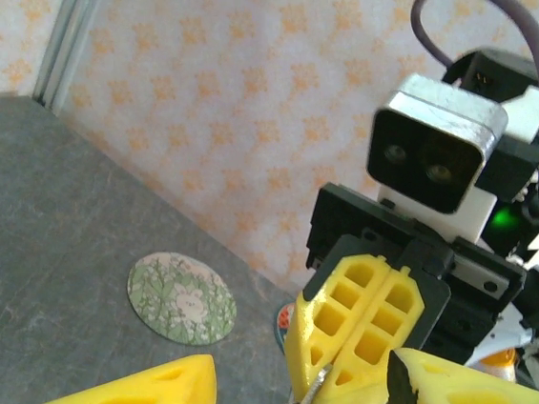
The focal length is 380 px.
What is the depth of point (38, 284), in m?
0.46
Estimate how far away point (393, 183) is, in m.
0.16
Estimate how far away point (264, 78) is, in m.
0.69
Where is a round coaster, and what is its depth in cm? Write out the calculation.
Pixel: (178, 295)
Edges: (130, 273), (232, 324)
Span in pixels = √((232 − 130)² + (324 − 273)²) = 114 px
Real span ≈ 17.7 cm
Depth = focal length × real span ÷ span in pixels = 380 × 17.7 ÷ 114 = 59.0 cm
